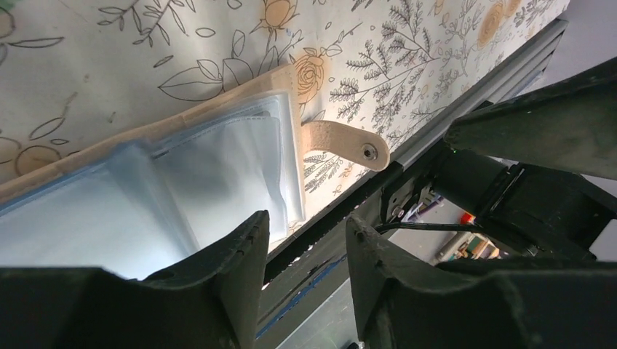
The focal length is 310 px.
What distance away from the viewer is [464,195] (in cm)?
32.5

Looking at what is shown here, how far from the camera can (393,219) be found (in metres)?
0.352

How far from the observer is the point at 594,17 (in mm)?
429

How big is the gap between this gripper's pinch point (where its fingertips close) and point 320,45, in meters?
0.086

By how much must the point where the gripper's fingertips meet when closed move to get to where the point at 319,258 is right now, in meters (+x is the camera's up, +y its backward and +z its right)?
(-0.056, -0.139, 0.010)

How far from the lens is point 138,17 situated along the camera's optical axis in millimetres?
99

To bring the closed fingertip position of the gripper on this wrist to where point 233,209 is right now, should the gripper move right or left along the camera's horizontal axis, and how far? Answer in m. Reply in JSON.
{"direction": "left", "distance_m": 0.036}

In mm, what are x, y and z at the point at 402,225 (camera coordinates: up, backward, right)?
(-57, -369, 110)

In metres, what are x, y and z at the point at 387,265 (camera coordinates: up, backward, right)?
(-0.023, -0.082, 0.020)

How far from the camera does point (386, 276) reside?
0.072 metres

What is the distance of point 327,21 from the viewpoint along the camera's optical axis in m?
0.151

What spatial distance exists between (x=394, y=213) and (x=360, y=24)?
0.212m

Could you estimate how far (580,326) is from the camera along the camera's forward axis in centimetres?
3.0

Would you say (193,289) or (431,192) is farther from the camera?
(431,192)

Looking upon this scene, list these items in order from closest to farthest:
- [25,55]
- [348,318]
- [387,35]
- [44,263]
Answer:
[25,55], [44,263], [387,35], [348,318]

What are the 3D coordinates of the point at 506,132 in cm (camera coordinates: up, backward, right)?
(1.8, -12.0, 7.6)

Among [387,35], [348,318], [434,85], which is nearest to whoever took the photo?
[387,35]

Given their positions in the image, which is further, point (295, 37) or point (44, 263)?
point (295, 37)

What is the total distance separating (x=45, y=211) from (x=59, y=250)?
1.8 cm

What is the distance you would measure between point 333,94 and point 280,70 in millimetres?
47

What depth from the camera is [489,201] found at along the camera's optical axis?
1.011ft

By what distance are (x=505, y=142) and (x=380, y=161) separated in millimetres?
59

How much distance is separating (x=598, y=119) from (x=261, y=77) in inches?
5.01

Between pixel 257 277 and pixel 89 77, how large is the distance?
3.33 inches

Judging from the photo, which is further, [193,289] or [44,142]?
[44,142]

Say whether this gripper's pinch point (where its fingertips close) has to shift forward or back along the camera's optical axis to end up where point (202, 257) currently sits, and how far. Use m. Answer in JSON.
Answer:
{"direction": "back", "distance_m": 0.061}

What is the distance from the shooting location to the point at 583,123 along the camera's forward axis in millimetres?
107
